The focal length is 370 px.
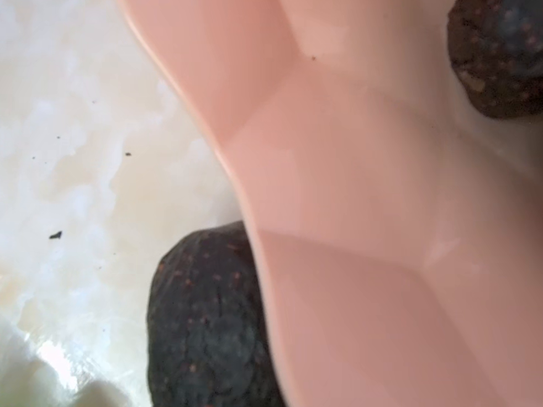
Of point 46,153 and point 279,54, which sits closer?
point 279,54

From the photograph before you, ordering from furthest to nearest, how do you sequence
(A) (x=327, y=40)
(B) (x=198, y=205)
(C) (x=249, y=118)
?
1. (B) (x=198, y=205)
2. (A) (x=327, y=40)
3. (C) (x=249, y=118)

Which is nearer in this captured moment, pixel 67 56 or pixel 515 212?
pixel 515 212

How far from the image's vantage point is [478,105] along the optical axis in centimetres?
11.0

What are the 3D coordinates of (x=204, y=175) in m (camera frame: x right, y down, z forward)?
(-0.025, -0.009, 0.134)

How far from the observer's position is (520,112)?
10.3 cm

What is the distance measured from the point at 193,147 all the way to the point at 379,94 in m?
0.07

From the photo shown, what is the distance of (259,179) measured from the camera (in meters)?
0.08

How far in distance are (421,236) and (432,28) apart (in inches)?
2.46

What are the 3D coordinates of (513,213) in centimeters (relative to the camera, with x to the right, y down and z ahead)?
(6.9, 0.3, 11.0)

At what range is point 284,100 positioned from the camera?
0.09m

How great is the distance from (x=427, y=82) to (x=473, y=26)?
2.0 centimetres

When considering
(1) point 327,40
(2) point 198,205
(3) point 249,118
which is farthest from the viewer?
(2) point 198,205

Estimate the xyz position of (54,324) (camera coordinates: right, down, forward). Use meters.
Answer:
(-0.077, 0.041, 0.127)

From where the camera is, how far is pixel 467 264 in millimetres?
102

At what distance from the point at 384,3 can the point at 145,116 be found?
3.51 inches

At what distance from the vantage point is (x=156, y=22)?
7.3 centimetres

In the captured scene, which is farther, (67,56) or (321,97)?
(67,56)

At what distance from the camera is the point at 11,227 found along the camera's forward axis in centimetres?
13.5

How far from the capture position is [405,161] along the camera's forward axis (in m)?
0.11

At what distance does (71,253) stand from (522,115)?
0.489ft

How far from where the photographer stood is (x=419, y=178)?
0.11 m

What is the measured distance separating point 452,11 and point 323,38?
0.122ft
